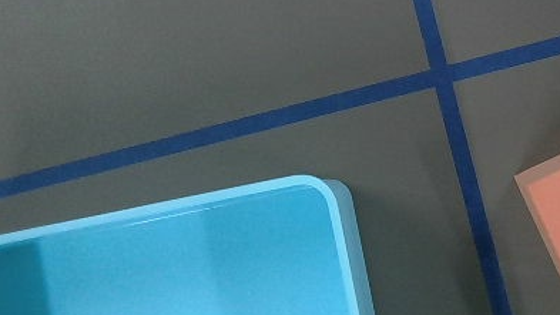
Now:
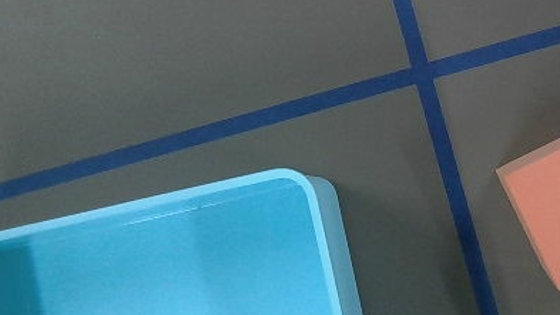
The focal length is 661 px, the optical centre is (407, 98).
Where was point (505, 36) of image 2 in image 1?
[526, 40]
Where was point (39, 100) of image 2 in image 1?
[49, 95]
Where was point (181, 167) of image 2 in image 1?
[194, 167]
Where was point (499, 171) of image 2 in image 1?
[518, 178]
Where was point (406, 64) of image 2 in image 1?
[425, 66]
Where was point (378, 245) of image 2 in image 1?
[393, 251]
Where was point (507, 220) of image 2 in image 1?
[525, 227]
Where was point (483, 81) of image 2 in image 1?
[504, 86]
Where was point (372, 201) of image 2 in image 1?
[388, 206]
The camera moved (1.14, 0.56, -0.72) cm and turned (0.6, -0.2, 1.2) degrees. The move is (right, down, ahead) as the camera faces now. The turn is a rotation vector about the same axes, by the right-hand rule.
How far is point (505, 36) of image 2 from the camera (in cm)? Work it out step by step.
In image 1: (526, 40)
Lens distortion: small
Without the rotation = (526, 40) rotated by (-0.6, 0.2, -1.2) degrees = (527, 44)
Shift in x = 527 - 505 = 22 px
Pixels from centre = 527 - 407 = 120 px
Depth = (focal length * move right - pixels from centre * move ahead) / shift = (661 * 1.14 - 120 * (-0.72)) / 22 = (753.54 - (-86.4)) / 22 = 839.94 / 22 = 38.2 cm
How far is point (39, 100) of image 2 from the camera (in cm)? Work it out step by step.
In image 1: (49, 95)
Lens distortion: small
Without the rotation = (49, 95) rotated by (-0.6, 0.2, -1.2) degrees = (52, 109)
Shift in x = 52 - 39 = 13 px
Pixels from centre = 52 - 407 = -355 px
Depth = (focal length * move right - pixels from centre * move ahead) / shift = (661 * 1.14 - (-355) * (-0.72)) / 13 = (753.54 - 255.6) / 13 = 497.94 / 13 = 38.3 cm
